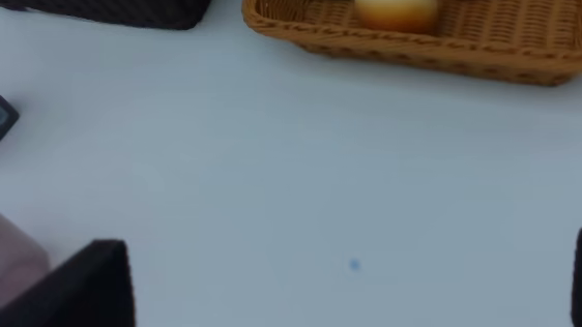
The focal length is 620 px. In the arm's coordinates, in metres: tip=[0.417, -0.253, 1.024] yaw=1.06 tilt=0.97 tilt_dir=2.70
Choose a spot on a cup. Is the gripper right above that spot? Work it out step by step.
Cup: pixel (16, 253)
Spot straight below the gripper: below the image
Gap right in the image ≈ -0.250 m
Gap up in the image ≈ 0.112 m
Image right, in the arm's axes = (cos(yaw), sin(yaw)) = (cos(1.06), sin(1.06)) = (0.489, 0.872)
Image up, in the arm's axes = (-sin(yaw), cos(yaw)) = (-0.872, 0.489)
Move = gap right × image right + gap up × image up = -0.250 × (0.489, 0.872) + 0.112 × (-0.872, 0.489) = (-0.220, -0.163) m
New position = tip + move = (0.417, -0.253) + (-0.220, -0.163) = (0.197, -0.416) m
Length of the move = √((-0.220)² + (-0.163)²) = 0.274 m
Lined up (within 0.02 m)? 0.274 ≥ 0.02, so no
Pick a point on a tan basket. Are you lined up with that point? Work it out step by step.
Tan basket: pixel (436, 54)
Spot straight below the gripper: below the image
Gap right in the image ≈ 0.046 m
Gap up in the image ≈ 0.240 m
Image right, in the arm's axes = (cos(yaw), sin(yaw)) = (cos(1.06), sin(1.06)) = (0.489, 0.872)
Image up, in the arm's axes = (-sin(yaw), cos(yaw)) = (-0.872, 0.489)
Move = gap right × image right + gap up × image up = 0.046 × (0.489, 0.872) + 0.240 × (-0.872, 0.489) = (-0.187, 0.157) m
New position = tip + move = (0.417, -0.253) + (-0.187, 0.157) = (0.230, -0.096) m
Length of the move = √((-0.187)² + 0.157²) = 0.244 m
Lined up (within 0.02 m)? 0.244 ≥ 0.02, so no
